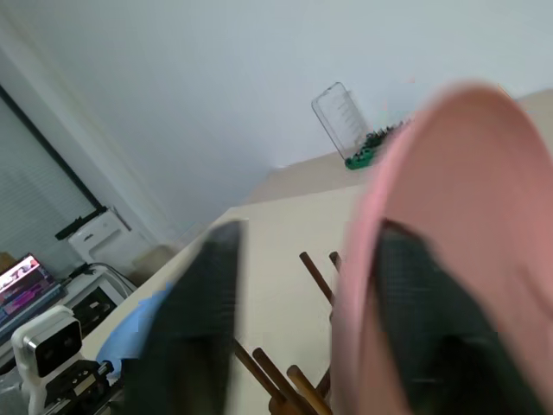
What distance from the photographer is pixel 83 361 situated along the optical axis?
308mm

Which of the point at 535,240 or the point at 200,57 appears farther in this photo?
the point at 200,57

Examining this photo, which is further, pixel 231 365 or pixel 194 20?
pixel 194 20

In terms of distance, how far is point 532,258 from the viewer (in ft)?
0.535

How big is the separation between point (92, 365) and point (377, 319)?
31.7 centimetres

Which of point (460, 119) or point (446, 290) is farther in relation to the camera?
point (460, 119)

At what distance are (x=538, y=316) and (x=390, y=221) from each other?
13.0cm

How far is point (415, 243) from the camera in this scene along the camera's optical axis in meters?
0.080

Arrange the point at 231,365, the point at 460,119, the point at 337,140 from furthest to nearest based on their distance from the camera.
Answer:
the point at 337,140
the point at 460,119
the point at 231,365

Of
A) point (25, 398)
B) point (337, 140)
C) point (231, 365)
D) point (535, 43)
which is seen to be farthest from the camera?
point (337, 140)

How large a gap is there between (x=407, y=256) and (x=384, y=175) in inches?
0.95

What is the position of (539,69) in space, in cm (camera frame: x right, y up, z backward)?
(40.7, 21.0, -51.7)

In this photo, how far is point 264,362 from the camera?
19.9cm

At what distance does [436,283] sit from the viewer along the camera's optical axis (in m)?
0.071

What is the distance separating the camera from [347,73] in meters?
0.707

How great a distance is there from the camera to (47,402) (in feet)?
0.930

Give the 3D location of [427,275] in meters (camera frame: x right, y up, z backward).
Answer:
(0.033, -0.015, -0.073)

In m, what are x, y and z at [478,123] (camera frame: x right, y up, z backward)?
(0.084, 0.034, -0.138)

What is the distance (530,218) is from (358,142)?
61.3 centimetres

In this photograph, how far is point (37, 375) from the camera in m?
0.281

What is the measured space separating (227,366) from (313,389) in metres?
0.123

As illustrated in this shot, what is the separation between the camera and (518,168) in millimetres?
158

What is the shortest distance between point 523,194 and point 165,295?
169 millimetres
